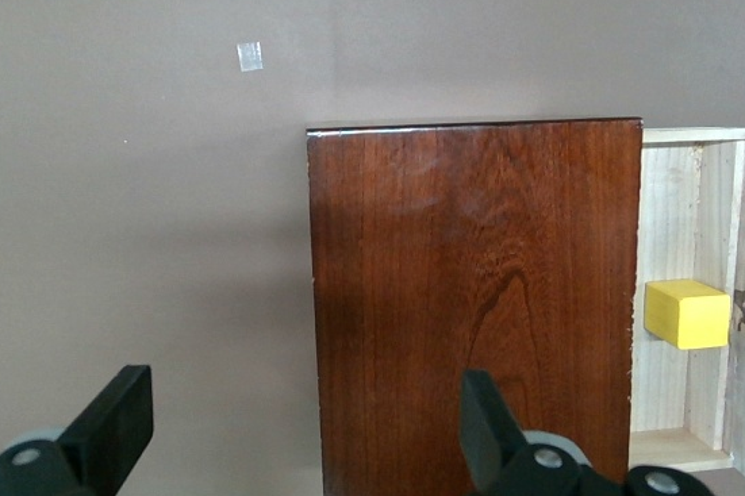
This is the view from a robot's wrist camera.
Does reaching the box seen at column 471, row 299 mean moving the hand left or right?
right
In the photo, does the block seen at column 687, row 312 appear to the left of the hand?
No.
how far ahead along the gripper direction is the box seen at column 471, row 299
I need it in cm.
24
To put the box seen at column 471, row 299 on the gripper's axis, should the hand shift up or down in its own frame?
down
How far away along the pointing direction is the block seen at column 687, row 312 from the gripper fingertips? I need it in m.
0.30
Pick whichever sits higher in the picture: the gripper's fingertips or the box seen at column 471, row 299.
The box seen at column 471, row 299.
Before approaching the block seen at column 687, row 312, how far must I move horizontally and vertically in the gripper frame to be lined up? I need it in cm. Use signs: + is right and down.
32, 8
